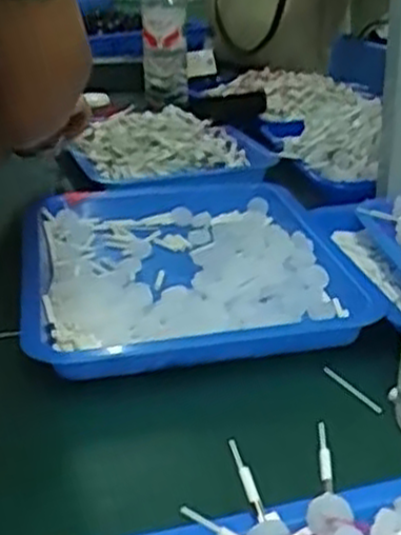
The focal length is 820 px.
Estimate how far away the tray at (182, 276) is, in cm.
72.4
